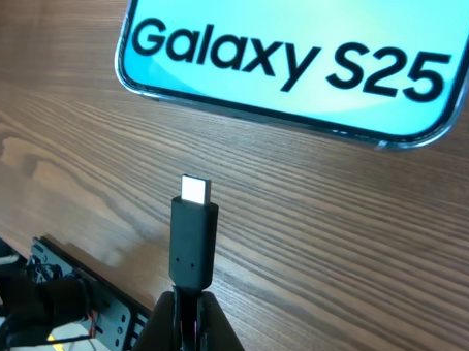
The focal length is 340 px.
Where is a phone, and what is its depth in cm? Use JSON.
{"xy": [351, 68], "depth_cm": 6.2}
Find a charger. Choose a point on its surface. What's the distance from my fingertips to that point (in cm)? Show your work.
Where the fingertips would meet: pixel (188, 308), depth ≈ 9.5 cm
Charger: pixel (195, 212), depth ≈ 8.9 cm
Forward = object depth - fingertip depth = 8.9 - 9.5 = -0.6 cm
Right of the fingertips ≈ 0.2 cm
Down from the fingertips ≈ -2.8 cm
Straight-line distance = sqrt(forward^2 + right^2 + down^2) = sqrt((-0.6)^2 + 0.2^2 + (-2.8)^2) = 2.9 cm
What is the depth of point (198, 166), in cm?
39.8
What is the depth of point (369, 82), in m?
0.061
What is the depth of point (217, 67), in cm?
7.1
